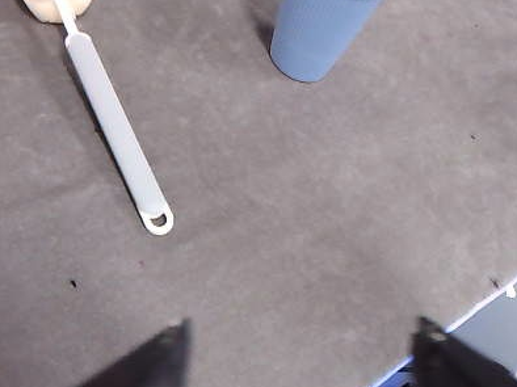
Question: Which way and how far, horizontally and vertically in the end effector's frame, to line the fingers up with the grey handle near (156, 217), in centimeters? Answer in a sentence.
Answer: The alignment correction needed for the grey handle near (156, 217) in the end effector's frame is 9.7 centimetres to the left and 6.7 centimetres down.

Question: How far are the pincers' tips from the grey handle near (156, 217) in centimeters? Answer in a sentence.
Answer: From the fingertips, the distance to the grey handle near (156, 217) comes to 28.5 centimetres.

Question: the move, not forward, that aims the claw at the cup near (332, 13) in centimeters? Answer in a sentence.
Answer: Before approaching the cup near (332, 13), the arm must first move 2.4 centimetres to the right and 5.9 centimetres up.

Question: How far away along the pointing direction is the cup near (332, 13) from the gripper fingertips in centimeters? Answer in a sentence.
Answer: The remaining forward travel before the fingers are even with the cup near (332, 13) is 37.5 centimetres.

